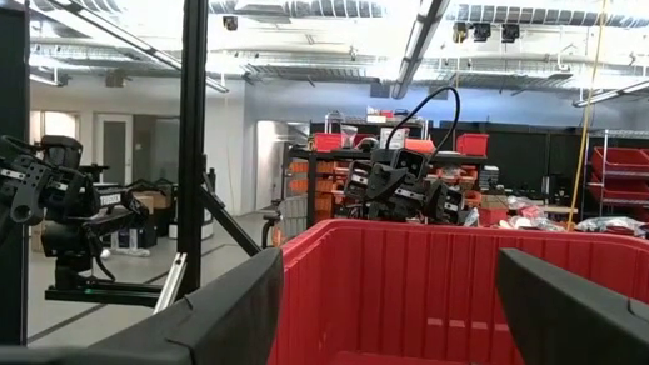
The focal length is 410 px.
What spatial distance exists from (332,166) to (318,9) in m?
2.168

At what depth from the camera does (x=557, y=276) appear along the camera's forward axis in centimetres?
8.2

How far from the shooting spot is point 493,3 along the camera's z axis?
11.942 feet

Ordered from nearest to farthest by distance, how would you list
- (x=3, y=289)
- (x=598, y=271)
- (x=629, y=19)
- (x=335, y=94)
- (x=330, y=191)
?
(x=598, y=271)
(x=3, y=289)
(x=330, y=191)
(x=629, y=19)
(x=335, y=94)

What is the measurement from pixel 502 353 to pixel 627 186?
14.888 ft

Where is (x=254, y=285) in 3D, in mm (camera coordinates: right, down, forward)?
(-14, 21, 83)

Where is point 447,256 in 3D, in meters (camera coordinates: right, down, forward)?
(0.175, 0.106, 0.564)

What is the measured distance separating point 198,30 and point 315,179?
194.0 centimetres

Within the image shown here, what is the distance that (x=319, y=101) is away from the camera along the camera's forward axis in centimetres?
546.2

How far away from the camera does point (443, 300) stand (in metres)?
0.564

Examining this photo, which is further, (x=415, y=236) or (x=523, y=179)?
(x=523, y=179)

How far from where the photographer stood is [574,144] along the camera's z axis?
4367 mm

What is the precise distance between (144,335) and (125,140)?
19.841 feet

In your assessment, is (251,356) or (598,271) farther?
(598,271)

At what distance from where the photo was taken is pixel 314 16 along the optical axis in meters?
4.099

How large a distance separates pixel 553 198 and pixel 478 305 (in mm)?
4353

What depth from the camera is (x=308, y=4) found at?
156.32 inches

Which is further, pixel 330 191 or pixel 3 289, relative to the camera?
pixel 330 191

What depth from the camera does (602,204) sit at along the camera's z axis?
13.073ft

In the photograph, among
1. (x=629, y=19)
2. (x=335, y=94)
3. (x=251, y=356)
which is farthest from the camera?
(x=335, y=94)

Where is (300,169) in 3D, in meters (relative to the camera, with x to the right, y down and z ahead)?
(-0.158, -0.088, 2.809)

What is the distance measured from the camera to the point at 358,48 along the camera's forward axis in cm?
481.7
